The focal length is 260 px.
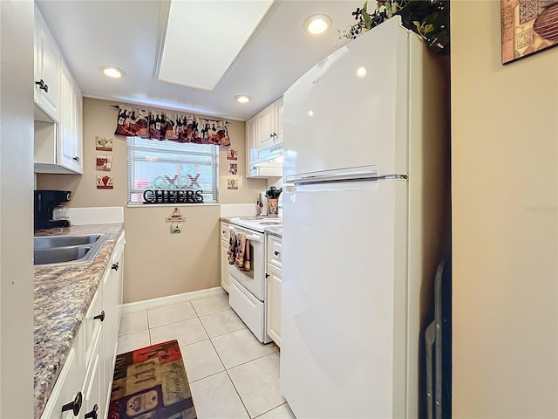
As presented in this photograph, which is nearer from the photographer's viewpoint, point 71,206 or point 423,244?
point 423,244

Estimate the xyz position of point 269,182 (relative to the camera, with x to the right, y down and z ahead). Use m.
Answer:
(-0.12, -0.35, 3.38)

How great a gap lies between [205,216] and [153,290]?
99cm

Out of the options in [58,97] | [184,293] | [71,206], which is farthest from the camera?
[184,293]

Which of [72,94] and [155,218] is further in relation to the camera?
[155,218]

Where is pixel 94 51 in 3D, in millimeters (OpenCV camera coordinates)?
(-1248, -1065, 1737)

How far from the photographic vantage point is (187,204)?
3010 millimetres

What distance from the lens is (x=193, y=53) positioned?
1.73m

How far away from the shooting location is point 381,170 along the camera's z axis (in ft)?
2.81

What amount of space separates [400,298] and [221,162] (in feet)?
9.09

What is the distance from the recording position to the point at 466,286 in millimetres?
712

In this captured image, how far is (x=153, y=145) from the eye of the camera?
114 inches

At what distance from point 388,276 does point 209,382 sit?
58.4 inches

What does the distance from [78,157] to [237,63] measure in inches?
63.3

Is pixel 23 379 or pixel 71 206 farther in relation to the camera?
pixel 71 206

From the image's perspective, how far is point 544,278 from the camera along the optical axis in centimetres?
58

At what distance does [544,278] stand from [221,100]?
267 cm

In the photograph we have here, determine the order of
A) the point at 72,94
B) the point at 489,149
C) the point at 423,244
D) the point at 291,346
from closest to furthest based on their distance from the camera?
1. the point at 489,149
2. the point at 423,244
3. the point at 291,346
4. the point at 72,94

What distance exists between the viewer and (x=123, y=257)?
8.36 feet

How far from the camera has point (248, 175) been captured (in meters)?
3.30

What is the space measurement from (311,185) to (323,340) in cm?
69

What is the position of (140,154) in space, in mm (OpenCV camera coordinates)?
(-1523, -601, 2830)

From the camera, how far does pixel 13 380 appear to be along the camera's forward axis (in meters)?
0.28
